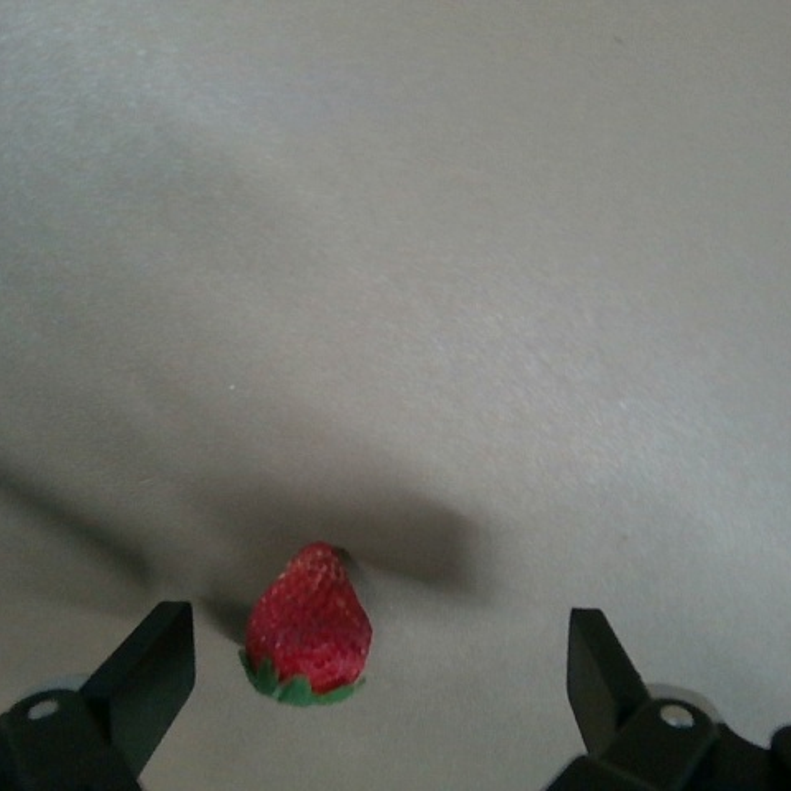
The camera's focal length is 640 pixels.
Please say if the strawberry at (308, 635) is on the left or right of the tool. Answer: Left.
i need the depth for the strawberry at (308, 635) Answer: 14.7 cm.
